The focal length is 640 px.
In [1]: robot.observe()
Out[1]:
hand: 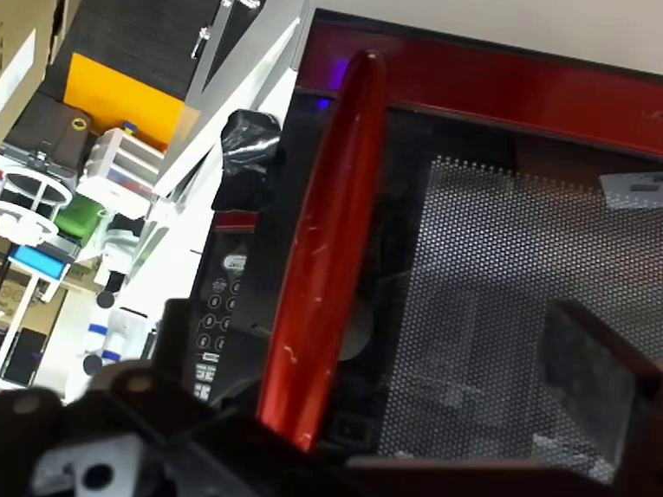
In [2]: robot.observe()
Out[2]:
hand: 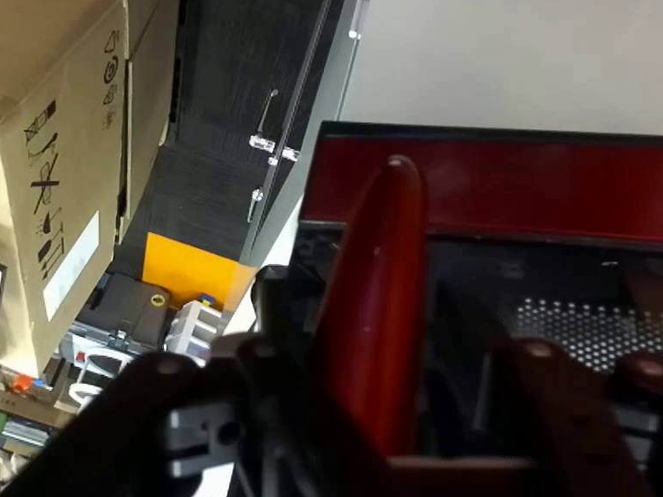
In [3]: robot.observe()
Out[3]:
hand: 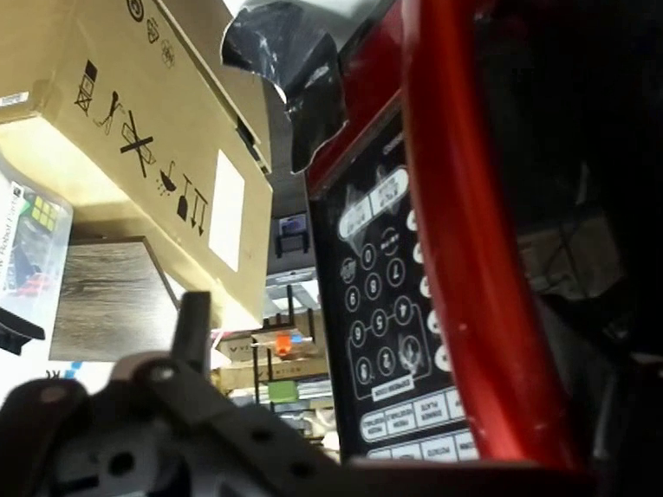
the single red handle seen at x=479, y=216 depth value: 15.2 centimetres
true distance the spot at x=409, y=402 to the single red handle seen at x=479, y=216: 10.9 centimetres
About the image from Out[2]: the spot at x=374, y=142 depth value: 23.2 centimetres
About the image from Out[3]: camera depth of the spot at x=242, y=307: 125.1 centimetres
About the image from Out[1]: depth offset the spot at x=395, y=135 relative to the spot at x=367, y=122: 4.0 centimetres
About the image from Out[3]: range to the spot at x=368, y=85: 27.9 centimetres
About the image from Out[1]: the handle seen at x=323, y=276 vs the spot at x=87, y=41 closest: the handle seen at x=323, y=276
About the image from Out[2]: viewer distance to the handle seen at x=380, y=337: 15.7 centimetres
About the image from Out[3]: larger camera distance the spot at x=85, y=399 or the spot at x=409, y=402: the spot at x=409, y=402
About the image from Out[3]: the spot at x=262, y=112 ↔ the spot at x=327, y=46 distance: 124.3 centimetres
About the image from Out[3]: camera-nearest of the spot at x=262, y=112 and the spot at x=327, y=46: the spot at x=327, y=46
